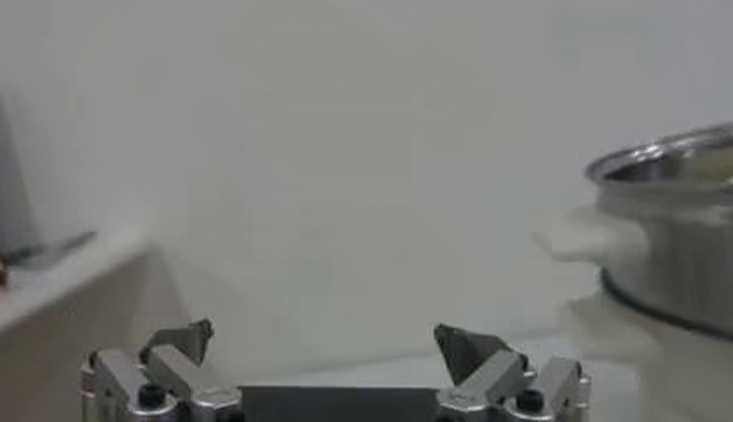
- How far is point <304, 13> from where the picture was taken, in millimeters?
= 655
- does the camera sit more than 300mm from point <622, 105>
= yes
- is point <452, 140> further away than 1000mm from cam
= no
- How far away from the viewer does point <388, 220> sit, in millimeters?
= 680
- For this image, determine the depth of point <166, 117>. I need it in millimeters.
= 682
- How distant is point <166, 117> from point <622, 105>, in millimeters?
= 520
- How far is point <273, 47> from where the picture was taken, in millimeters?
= 662
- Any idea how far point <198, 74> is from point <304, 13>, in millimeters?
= 147
